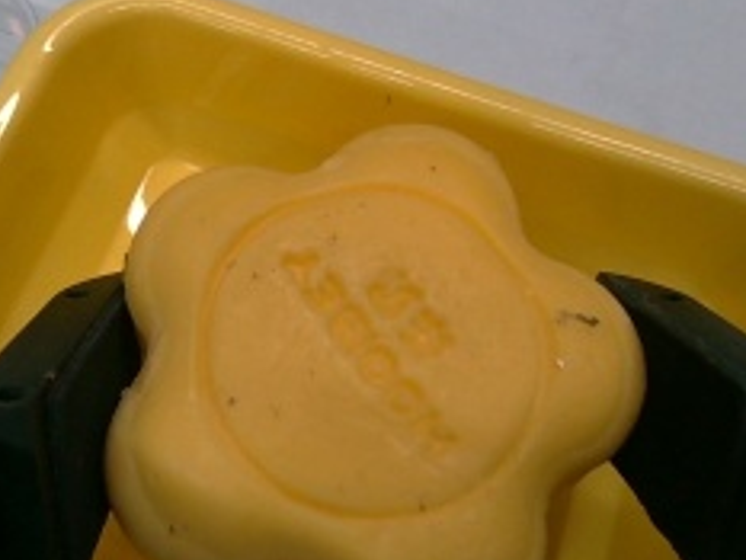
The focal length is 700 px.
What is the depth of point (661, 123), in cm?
14.5
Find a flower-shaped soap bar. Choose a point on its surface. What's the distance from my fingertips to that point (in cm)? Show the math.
Where the fingertips would meet: pixel (358, 334), depth ≈ 11.2 cm
Flower-shaped soap bar: pixel (385, 388), depth ≈ 6.7 cm
Forward = object depth − fingertip depth = 6.7 − 11.2 = -4.5 cm
Right of the fingertips ≈ -0.1 cm
Down from the fingertips ≈ 0.3 cm
Straight-line distance = √(forward² + right² + down²) = √((-4.5)² + (-0.1)² + 0.3²) = 4.5 cm
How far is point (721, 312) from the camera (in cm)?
11.2
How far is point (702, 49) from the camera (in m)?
0.151
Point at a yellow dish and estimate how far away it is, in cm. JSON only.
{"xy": [164, 84], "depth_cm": 11.8}
